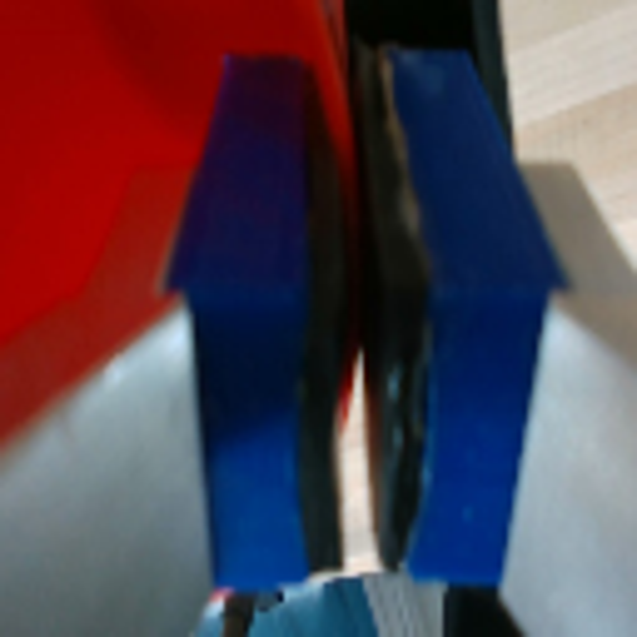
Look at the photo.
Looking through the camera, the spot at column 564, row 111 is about 380 millimetres away.
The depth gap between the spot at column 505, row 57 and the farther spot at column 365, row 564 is 174 millimetres.
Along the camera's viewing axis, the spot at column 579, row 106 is 377 millimetres out.
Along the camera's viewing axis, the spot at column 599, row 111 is 377 millimetres out.
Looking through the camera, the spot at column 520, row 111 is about 381 millimetres away.
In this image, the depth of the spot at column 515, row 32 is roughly 359 millimetres.
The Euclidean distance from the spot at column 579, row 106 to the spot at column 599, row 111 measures 12 millimetres.
